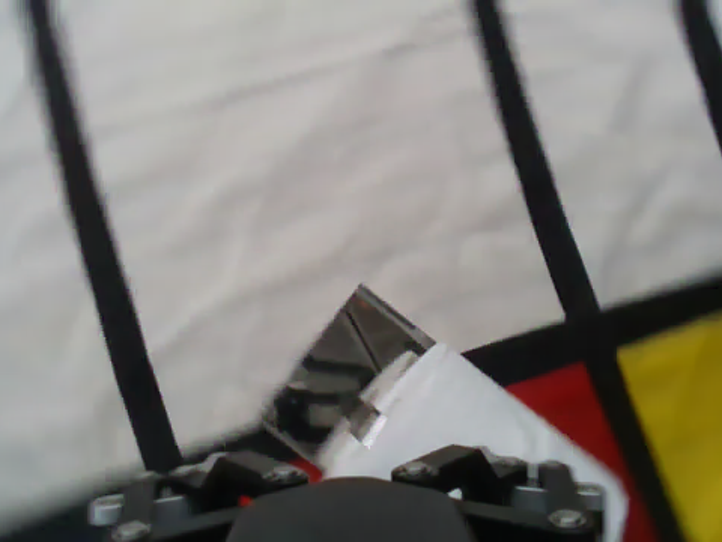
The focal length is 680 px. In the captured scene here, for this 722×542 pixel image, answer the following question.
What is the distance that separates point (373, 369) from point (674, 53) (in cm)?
27.2

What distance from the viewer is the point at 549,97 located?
16.61 inches

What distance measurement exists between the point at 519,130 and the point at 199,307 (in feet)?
0.734

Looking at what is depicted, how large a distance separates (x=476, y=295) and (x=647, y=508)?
160 millimetres

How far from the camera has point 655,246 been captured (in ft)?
1.370

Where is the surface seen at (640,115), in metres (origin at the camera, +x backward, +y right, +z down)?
(-0.423, 0.173, -0.097)

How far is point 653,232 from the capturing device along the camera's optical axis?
1.372 feet

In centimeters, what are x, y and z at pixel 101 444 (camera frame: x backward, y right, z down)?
(-39.8, -15.1, 10.1)

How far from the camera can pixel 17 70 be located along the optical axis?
1.351ft

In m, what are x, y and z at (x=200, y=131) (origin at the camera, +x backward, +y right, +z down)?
(-0.413, -0.097, -0.085)

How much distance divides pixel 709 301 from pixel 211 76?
33.4 centimetres

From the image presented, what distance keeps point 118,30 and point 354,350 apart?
24.1 centimetres

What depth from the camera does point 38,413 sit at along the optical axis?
1.308 ft

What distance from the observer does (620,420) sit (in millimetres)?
409

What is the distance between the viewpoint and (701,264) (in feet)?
1.370

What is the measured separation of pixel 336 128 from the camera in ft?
1.365

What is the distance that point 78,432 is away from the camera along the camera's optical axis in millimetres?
399

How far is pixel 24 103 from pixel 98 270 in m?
0.111
